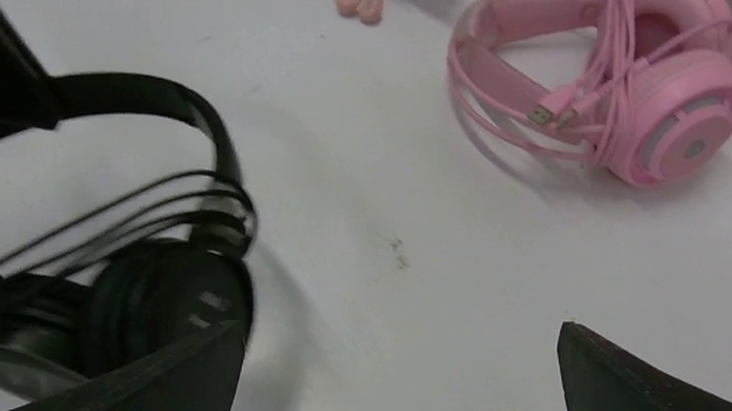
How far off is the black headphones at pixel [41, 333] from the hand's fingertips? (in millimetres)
137 mm.
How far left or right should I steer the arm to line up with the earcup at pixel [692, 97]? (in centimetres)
Right 18.1 cm.
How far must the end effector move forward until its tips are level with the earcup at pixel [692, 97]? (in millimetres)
232 mm.
